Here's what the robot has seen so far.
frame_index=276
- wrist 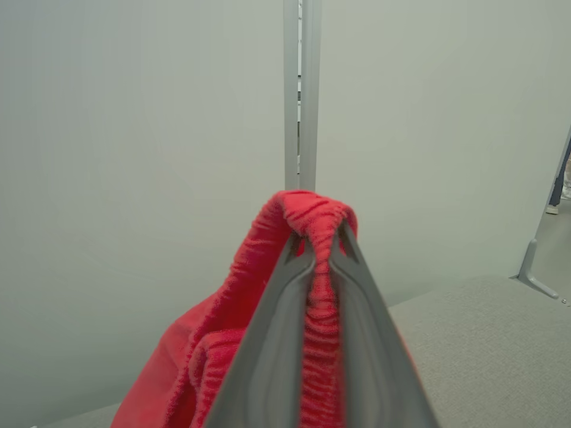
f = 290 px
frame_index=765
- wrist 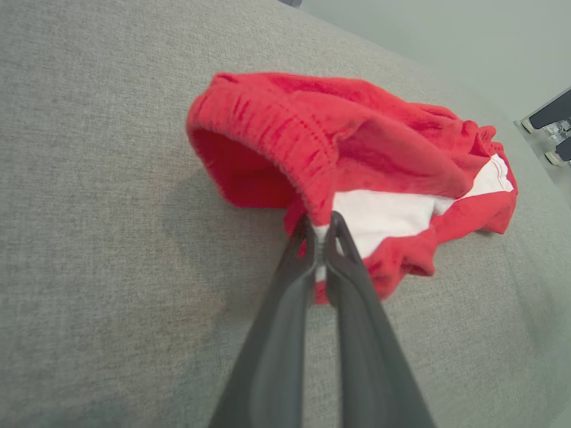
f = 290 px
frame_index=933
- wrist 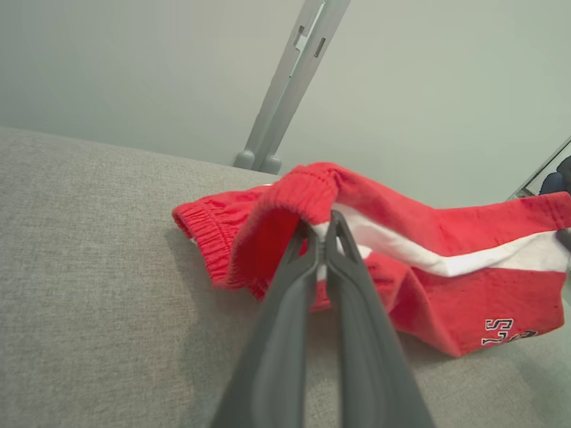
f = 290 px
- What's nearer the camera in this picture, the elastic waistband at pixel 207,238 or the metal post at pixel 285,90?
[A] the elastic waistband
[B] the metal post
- A
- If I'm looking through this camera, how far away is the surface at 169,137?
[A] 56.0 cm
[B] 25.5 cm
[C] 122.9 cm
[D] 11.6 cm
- A
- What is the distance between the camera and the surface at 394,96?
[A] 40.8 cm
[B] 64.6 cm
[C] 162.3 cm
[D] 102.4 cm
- B
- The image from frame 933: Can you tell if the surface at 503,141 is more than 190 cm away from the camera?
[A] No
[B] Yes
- A
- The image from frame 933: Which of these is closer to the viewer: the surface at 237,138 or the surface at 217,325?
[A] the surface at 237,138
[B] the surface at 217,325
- B
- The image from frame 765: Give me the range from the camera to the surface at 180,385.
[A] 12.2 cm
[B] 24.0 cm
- A
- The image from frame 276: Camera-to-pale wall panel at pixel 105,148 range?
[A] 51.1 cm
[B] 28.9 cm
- A
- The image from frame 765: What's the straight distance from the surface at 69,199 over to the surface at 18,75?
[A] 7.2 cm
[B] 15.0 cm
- A
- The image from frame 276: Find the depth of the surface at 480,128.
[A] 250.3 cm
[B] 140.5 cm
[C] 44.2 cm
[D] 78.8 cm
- D
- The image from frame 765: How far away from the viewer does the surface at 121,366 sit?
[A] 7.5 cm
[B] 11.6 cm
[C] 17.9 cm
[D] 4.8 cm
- B
